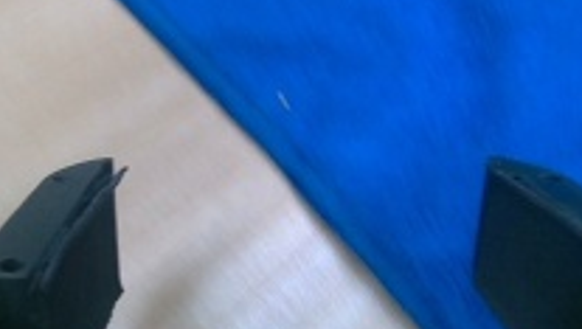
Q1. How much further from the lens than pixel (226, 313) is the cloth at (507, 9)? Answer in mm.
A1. roughly 31mm

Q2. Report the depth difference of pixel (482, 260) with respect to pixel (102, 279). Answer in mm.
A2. roughly 21mm

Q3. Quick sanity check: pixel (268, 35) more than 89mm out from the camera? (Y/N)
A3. Y

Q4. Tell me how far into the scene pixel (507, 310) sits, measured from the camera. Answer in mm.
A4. roughly 92mm

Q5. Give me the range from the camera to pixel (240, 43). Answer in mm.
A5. roughly 152mm

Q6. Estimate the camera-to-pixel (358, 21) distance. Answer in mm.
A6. roughly 153mm

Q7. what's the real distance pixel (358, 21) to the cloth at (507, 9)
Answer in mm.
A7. roughly 36mm

